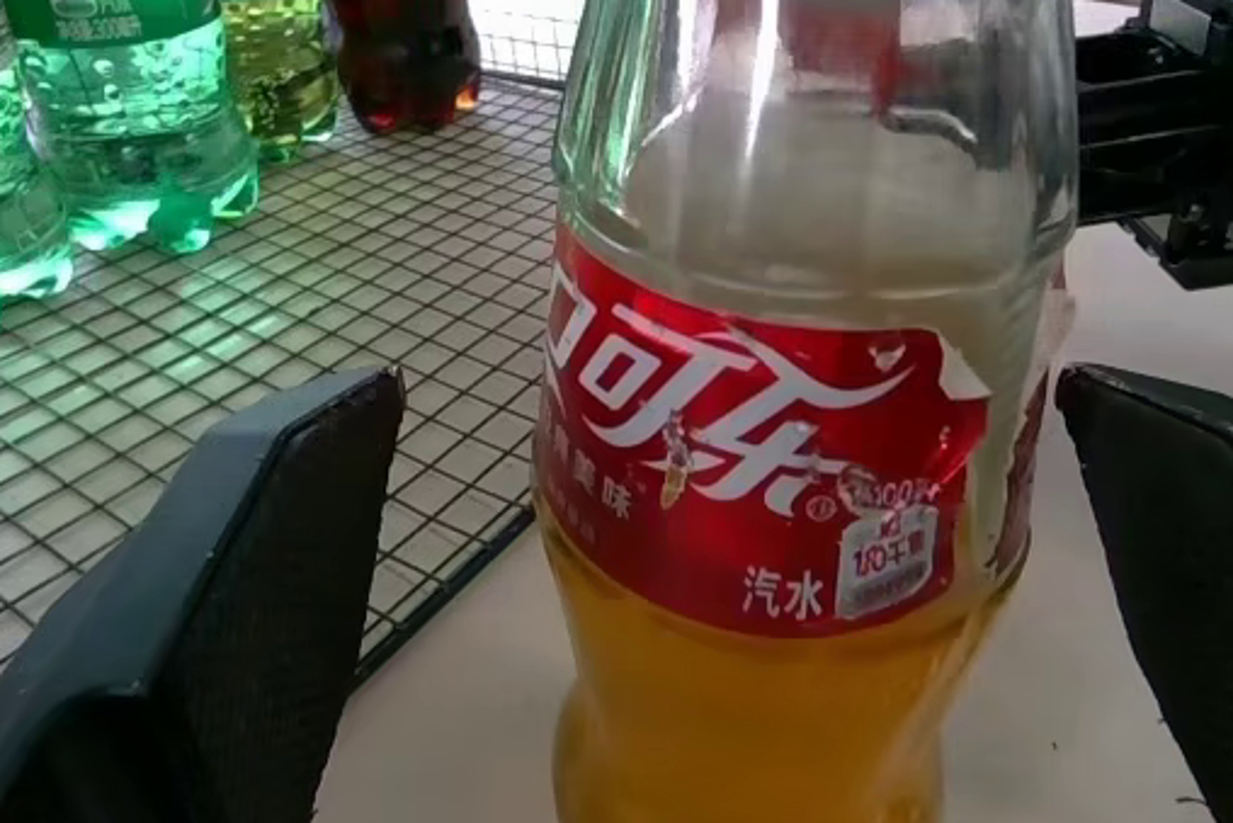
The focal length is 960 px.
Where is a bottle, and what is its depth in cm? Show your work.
Pixel: (775, 399)
Opposite edges: (552, 309), (1033, 344)
Apparent size = √((1033 − 552)² + (344 − 309)²) = 482 px
Actual size ≈ 4.6 cm
Depth = focal length × actual size / apparent size = 960 × 4.6 / 482 = 9.2 cm
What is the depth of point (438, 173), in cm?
37.4
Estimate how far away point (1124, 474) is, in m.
0.09
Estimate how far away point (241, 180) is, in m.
0.32
